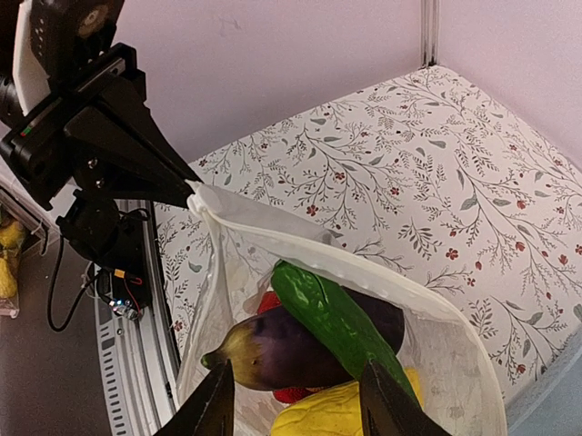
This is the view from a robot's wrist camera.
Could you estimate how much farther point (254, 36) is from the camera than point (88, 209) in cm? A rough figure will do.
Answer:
About 14 centimetres
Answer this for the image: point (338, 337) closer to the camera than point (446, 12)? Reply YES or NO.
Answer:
YES
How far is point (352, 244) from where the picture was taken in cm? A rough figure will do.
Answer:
About 41 centimetres
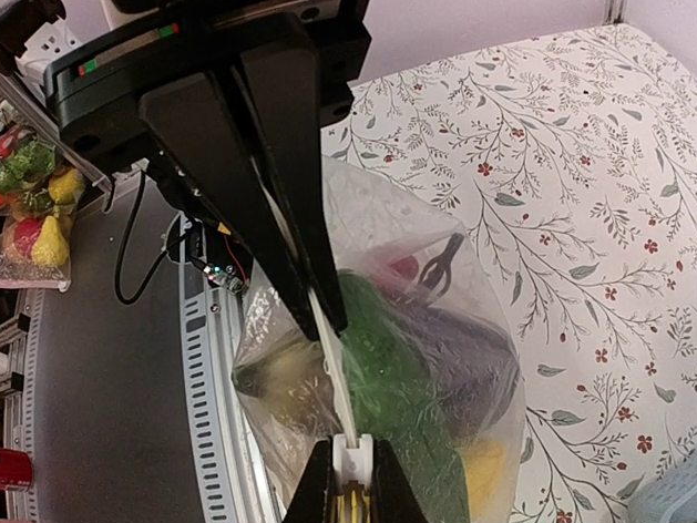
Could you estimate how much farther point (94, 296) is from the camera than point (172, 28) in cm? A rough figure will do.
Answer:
About 40 centimetres
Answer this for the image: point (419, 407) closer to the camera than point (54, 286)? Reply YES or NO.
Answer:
YES
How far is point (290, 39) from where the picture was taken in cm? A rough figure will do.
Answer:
About 8 centimetres
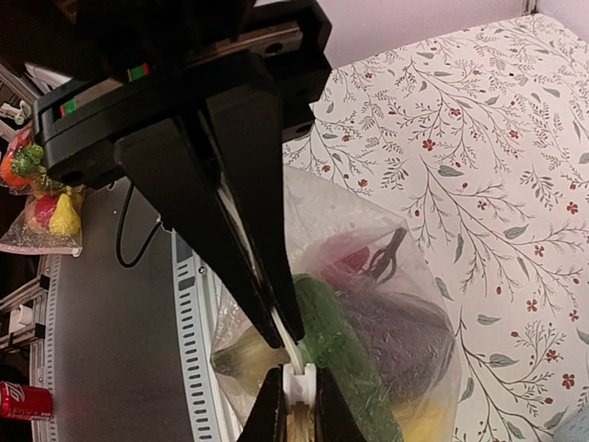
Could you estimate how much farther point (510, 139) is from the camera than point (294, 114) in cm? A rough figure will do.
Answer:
About 22 centimetres
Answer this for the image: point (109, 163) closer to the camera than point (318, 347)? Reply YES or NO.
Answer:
YES
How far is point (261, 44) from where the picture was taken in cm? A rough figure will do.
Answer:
About 9 centimetres
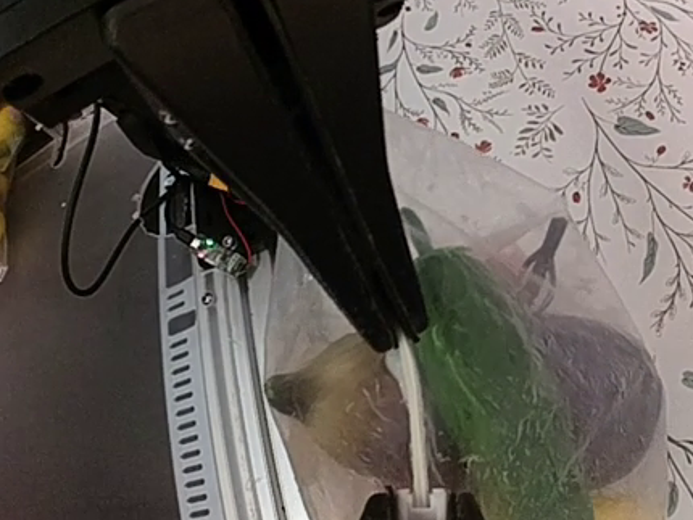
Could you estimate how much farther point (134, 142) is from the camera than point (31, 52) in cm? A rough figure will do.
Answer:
About 30 centimetres
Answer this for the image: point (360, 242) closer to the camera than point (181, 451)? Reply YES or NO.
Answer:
YES
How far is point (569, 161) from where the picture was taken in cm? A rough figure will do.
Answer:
About 35 centimetres
